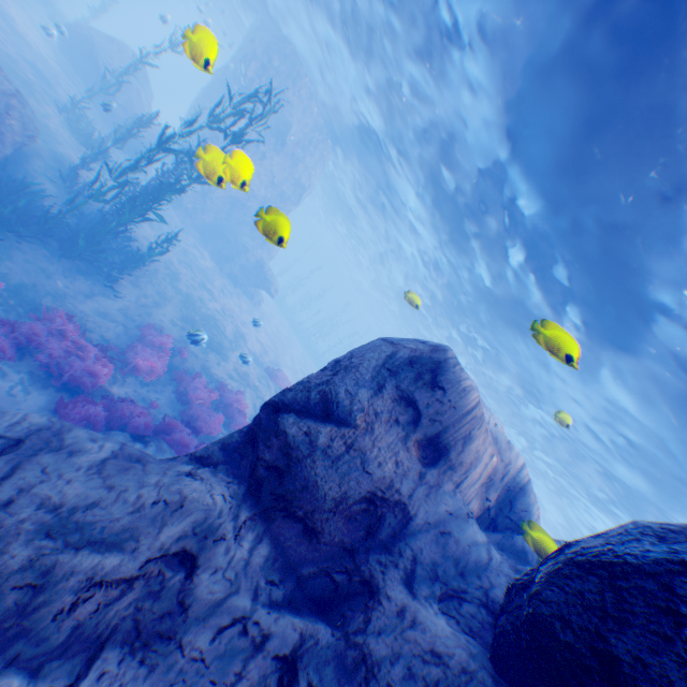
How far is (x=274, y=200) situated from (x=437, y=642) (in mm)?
28955

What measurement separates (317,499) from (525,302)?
47.2 feet

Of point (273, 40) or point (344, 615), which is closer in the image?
point (344, 615)

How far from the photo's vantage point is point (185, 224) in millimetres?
24172

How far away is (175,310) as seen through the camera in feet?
49.6

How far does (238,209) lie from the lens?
27.3 m

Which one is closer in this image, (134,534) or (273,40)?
(134,534)

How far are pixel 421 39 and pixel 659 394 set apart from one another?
14244mm

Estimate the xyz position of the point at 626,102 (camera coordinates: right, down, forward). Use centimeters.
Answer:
(592, -505, 719)

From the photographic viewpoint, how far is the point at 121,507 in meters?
3.97

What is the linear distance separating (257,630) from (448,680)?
206cm

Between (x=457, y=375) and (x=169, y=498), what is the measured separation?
426 centimetres

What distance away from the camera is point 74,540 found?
3.58 meters

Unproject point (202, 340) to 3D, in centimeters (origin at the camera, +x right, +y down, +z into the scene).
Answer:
(-483, -9, 1174)

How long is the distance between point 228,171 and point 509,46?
8.66 m

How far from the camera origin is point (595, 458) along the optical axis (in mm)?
18578

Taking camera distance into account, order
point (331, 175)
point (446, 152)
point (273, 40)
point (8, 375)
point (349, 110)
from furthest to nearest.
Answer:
point (331, 175)
point (273, 40)
point (349, 110)
point (446, 152)
point (8, 375)

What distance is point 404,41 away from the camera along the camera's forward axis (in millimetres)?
12359

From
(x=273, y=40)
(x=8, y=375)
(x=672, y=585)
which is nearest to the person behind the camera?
(x=672, y=585)

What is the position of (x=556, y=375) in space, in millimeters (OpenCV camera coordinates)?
(10487, 1559, 16906)

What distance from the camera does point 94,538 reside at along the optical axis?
3.70 meters

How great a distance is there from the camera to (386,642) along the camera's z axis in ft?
12.5

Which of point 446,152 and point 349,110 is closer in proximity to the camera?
point 446,152
